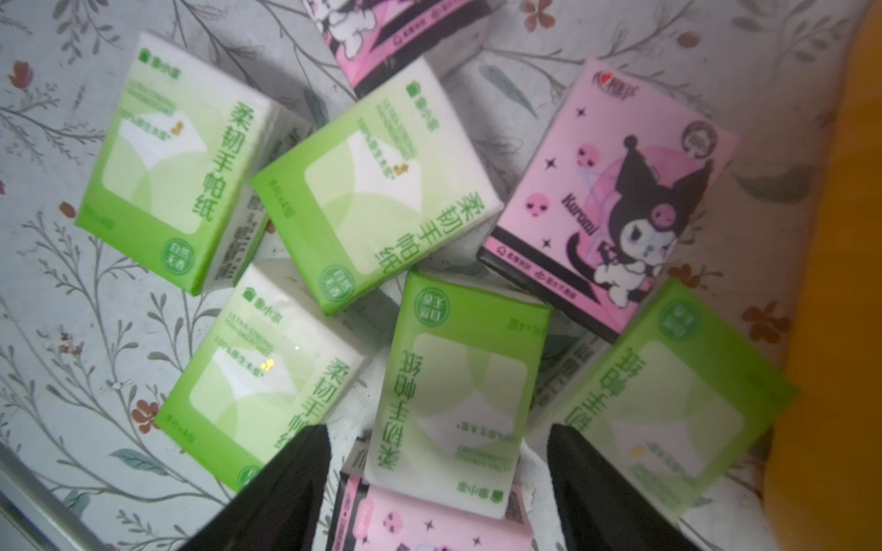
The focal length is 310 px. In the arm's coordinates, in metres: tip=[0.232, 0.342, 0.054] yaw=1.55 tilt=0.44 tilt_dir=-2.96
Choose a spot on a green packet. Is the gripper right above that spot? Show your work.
Green packet: at (458, 381)
Where the gripper would land: (442, 426)
Error right in the image ≈ 0.006 m
Error up in the image ≈ 0.015 m
Image right, in the arm's axes = (cos(yaw), sin(yaw)) = (cos(1.55), sin(1.55)) = (0.021, 1.000)
Image up, in the arm's axes = (-sin(yaw), cos(yaw)) = (-1.000, 0.021)
Move = error right × image right + error up × image up = 0.006 × (0.021, 1.000) + 0.015 × (-1.000, 0.021) = (-0.015, 0.006) m
Goal = tip + move = (0.232, 0.342) + (-0.015, 0.006) = (0.217, 0.348) m
Length of the move = √((-0.015)² + 0.006²) = 0.016 m
Lined up (within 0.02 m)? 0.016 < 0.02, so yes
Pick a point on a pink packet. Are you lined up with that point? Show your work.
Pink packet: at (420, 530)
Where the gripper would land: (442, 426)
Error right in the image ≈ -0.008 m
Error up in the image ≈ -0.036 m
Image right, in the arm's axes = (cos(yaw), sin(yaw)) = (cos(1.55), sin(1.55)) = (0.021, 1.000)
Image up, in the arm's axes = (-sin(yaw), cos(yaw)) = (-1.000, 0.021)
Move = error right × image right + error up × image up = -0.008 × (0.021, 1.000) + (-0.036) × (-1.000, 0.021) = (0.036, -0.009) m
Goal = tip + move = (0.232, 0.342) + (0.036, -0.009) = (0.268, 0.333) m
Length of the move = √(0.036² + (-0.009)²) = 0.037 m
Lined up (within 0.02 m)? 0.037 ≥ 0.02, so no
